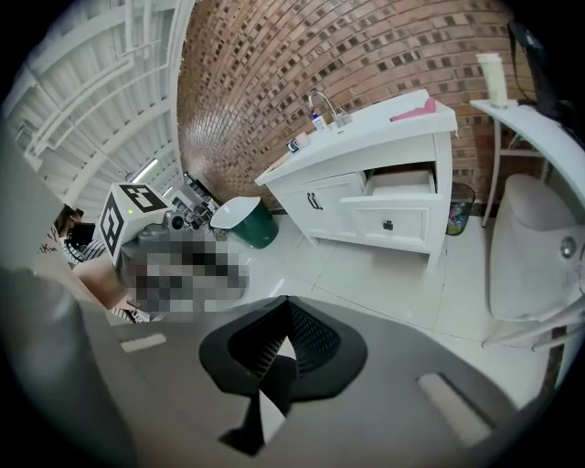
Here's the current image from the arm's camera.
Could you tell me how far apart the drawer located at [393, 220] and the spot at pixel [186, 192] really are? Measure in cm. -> 567.8 cm
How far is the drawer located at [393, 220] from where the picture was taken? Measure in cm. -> 38.5 cm
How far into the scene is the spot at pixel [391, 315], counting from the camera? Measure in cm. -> 59.7 cm
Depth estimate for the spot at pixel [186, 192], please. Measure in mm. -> 4086 mm
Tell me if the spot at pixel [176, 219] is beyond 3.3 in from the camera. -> yes
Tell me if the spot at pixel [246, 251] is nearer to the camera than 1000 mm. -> no
